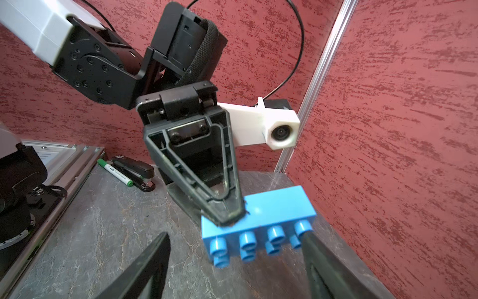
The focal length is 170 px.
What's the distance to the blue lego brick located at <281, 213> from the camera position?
9.3 cm

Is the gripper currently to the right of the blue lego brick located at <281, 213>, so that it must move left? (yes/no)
no

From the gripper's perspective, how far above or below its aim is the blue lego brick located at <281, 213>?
up: 1.5 cm

